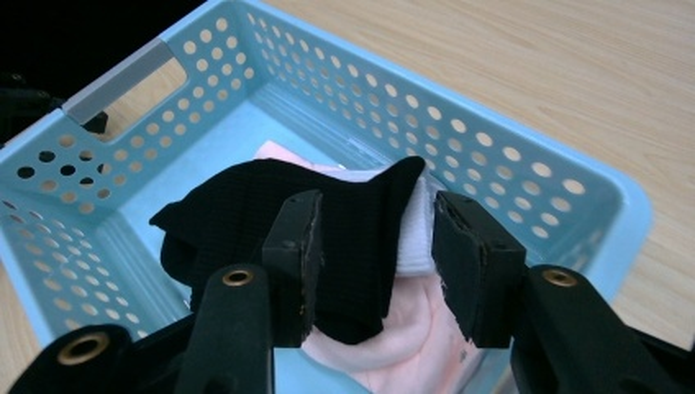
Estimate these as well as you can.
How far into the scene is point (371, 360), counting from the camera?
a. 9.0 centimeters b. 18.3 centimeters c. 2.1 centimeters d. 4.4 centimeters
b
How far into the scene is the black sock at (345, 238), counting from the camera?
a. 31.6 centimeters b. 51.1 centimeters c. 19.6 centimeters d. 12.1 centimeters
c
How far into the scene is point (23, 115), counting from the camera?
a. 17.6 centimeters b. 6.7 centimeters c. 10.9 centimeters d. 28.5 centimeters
d
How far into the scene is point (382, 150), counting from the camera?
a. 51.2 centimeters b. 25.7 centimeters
b
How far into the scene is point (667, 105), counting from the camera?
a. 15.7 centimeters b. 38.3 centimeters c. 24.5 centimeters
c
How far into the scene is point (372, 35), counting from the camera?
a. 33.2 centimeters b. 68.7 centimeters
a
